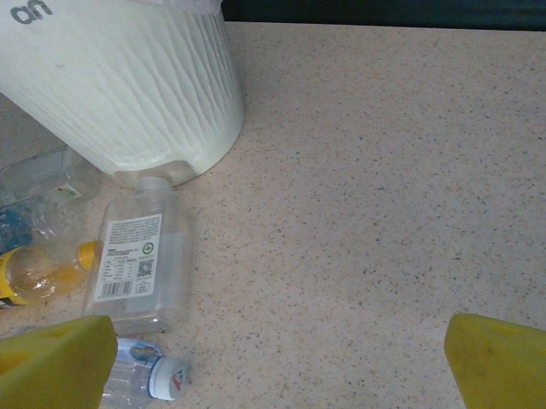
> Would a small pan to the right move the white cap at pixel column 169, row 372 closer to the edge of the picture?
Yes.
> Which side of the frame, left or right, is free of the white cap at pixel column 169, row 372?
Right.
